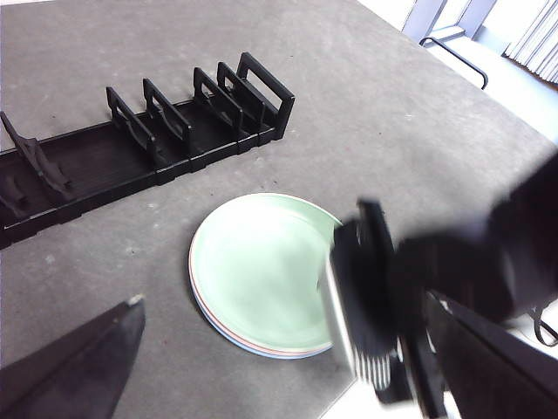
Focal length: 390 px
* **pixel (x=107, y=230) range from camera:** 452 mm.
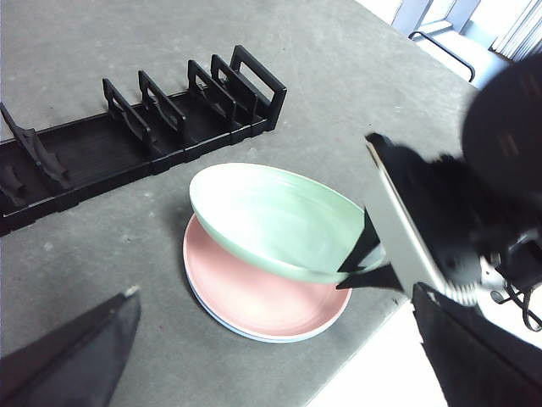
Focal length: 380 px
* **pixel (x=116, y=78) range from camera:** 606 mm.
